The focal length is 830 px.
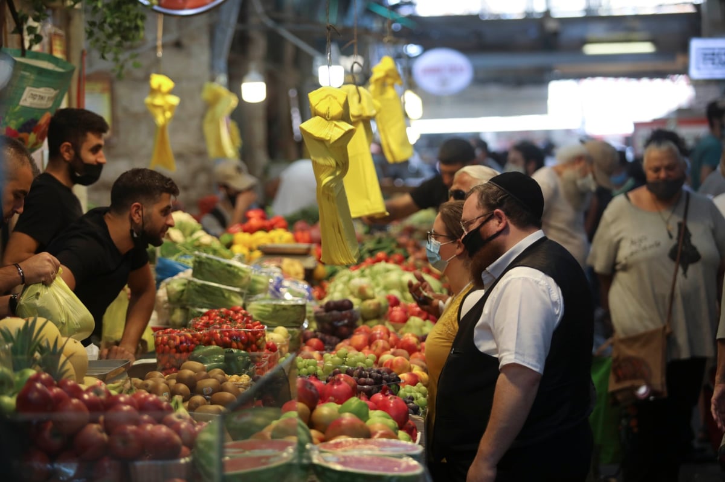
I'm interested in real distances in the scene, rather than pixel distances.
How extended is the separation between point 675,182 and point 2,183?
4473 millimetres

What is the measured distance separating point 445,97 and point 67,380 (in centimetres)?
2529

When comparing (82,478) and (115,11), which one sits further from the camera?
(115,11)

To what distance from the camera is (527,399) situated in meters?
3.11

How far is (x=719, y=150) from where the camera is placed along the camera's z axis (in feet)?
28.5

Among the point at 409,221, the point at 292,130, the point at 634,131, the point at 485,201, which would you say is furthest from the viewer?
the point at 634,131

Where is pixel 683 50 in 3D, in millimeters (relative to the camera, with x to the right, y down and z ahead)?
(7864, -4660, 20250)

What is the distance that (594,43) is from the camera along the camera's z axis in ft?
66.4

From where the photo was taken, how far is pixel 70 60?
6359 millimetres

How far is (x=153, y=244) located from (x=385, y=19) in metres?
16.6

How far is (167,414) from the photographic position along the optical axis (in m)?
2.21

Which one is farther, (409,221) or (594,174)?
(409,221)

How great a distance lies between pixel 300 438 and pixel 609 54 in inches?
787

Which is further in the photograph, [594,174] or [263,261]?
[594,174]

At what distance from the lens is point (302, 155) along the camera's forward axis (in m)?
17.6

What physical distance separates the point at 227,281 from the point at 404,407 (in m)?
2.16

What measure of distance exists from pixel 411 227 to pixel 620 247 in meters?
3.44

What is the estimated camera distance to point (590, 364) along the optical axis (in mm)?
3436

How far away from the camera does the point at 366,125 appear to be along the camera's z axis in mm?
4773

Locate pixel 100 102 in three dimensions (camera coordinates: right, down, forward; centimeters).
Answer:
(-345, -183, 1090)

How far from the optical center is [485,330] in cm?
330

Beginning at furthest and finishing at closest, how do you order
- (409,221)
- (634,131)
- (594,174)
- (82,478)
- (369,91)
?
(634,131)
(409,221)
(594,174)
(369,91)
(82,478)

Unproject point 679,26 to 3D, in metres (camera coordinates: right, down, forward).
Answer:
(7.50, -5.08, 19.55)
